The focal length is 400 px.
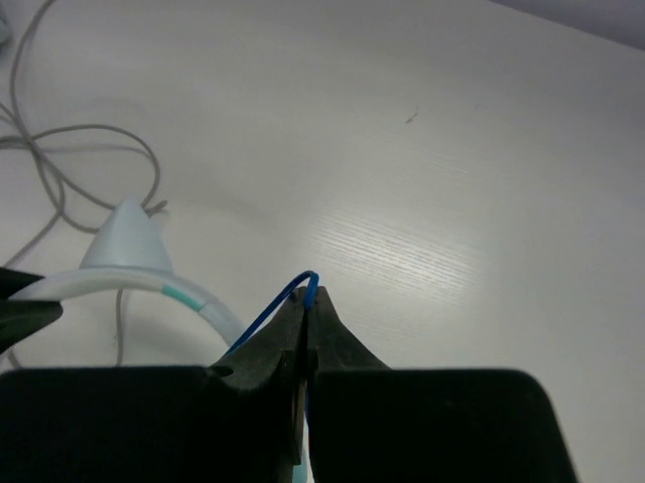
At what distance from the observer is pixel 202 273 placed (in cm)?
39.9

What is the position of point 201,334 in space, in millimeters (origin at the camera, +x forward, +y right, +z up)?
(387, -120, -88)

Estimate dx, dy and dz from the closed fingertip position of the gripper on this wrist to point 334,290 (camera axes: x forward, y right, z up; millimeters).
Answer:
(256, 15, -27)

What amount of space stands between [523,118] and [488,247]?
0.164 meters

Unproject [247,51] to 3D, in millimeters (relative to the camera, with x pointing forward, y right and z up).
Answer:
(450, -88, 219)

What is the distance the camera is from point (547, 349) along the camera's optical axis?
41.0cm

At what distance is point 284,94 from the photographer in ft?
1.454

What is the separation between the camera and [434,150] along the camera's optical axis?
1.457 feet

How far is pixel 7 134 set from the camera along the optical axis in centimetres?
40.9

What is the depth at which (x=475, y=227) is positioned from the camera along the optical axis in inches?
16.93

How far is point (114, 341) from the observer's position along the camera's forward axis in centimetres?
38.0

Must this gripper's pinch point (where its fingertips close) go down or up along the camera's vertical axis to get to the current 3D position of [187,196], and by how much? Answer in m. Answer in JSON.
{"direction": "up", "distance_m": 0.069}

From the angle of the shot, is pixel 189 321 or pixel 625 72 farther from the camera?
pixel 625 72

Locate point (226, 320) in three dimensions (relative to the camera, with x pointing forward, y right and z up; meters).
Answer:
(0.210, -0.052, -0.040)

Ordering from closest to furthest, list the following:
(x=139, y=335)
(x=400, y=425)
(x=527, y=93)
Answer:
1. (x=400, y=425)
2. (x=139, y=335)
3. (x=527, y=93)

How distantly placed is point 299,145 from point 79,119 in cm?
23.6

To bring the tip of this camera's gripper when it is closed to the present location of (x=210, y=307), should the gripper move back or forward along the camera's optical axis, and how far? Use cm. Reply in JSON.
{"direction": "forward", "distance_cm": 5.9}

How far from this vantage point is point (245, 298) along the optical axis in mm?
397

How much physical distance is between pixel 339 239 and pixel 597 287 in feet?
0.937

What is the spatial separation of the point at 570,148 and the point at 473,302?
0.221 meters

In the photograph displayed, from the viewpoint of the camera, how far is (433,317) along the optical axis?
1.337 ft

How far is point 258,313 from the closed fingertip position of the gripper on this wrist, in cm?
25.9

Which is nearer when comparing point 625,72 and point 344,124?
point 344,124

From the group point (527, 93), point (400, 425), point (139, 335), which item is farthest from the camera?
point (527, 93)

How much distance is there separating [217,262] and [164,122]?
164 millimetres

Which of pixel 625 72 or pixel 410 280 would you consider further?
pixel 625 72

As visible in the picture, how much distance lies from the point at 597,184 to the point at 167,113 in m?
0.489
